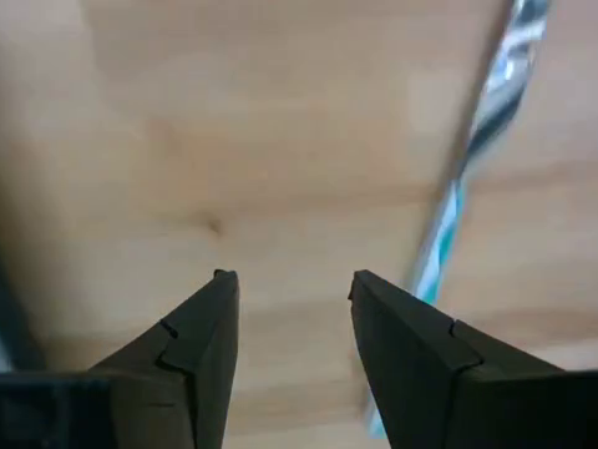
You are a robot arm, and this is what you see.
L/R of the teal-handled knife near column 441, row 243 w.r.t. gripper:
Right.
